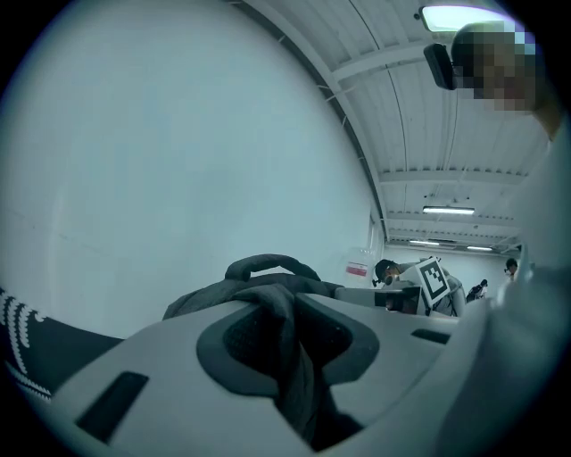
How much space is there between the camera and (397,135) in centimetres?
133.5

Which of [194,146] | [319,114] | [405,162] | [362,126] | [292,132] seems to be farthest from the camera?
[405,162]

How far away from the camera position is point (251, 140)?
56.1cm

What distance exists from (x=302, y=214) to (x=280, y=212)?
0.651 feet

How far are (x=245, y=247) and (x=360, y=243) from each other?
6.489 ft

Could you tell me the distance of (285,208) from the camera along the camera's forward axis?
2.451ft

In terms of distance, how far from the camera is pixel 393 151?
1619 millimetres

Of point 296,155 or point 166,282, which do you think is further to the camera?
point 296,155

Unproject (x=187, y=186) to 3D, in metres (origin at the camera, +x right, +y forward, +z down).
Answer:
(-0.338, 0.393, -0.145)

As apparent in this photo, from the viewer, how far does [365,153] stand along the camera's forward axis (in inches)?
65.32

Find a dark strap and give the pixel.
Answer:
(290, 357)

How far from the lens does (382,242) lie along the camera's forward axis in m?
5.017

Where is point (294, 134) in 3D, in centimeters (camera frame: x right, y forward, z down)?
(5.8, 77.9, -61.7)

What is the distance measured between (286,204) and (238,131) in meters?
0.443

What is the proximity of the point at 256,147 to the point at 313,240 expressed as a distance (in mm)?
699

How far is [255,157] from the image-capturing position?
1.925ft

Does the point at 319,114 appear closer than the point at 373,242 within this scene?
Yes

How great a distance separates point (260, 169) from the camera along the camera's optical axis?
2.012 feet
